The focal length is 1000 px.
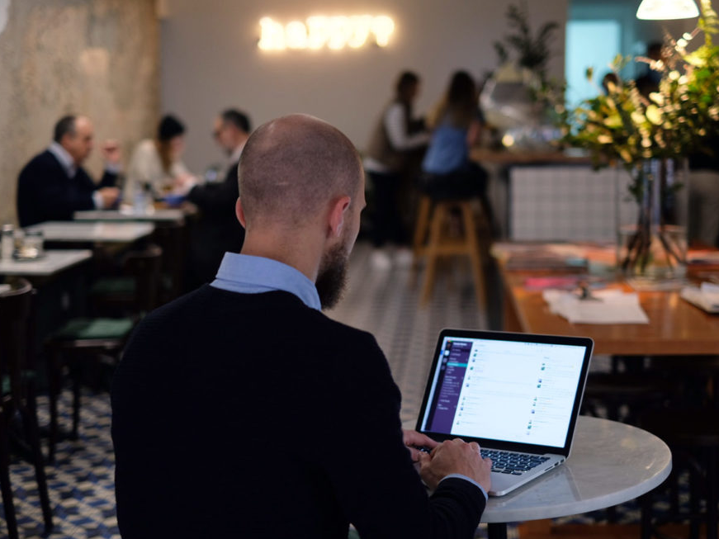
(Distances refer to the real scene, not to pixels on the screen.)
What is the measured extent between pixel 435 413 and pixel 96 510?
2202 mm

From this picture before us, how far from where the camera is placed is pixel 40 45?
7362 mm

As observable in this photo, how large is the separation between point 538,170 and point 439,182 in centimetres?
80

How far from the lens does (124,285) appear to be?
5615mm

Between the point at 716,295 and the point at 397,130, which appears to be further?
the point at 397,130

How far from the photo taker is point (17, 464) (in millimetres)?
4296

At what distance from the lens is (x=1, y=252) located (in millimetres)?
4602

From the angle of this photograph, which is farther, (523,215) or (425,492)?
(523,215)

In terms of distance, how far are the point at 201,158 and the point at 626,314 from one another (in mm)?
9251

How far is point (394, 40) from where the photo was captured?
38.0ft

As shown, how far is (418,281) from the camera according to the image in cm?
890

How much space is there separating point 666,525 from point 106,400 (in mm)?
3109

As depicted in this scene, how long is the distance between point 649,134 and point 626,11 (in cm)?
688

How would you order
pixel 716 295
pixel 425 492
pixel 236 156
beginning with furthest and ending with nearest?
1. pixel 236 156
2. pixel 716 295
3. pixel 425 492

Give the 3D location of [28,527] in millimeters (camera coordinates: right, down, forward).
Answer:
(-1188, 927, 3591)

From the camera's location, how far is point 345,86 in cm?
1172

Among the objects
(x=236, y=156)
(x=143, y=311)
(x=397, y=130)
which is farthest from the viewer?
(x=397, y=130)

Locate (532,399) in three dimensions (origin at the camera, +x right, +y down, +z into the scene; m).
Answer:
(0.32, 0.25, 1.88)

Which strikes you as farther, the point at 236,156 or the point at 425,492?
the point at 236,156

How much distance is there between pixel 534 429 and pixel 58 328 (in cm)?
443

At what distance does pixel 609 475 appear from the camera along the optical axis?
1.75m

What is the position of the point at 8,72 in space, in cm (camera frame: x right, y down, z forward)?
(-233, -131, 665)

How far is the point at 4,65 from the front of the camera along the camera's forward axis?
656cm
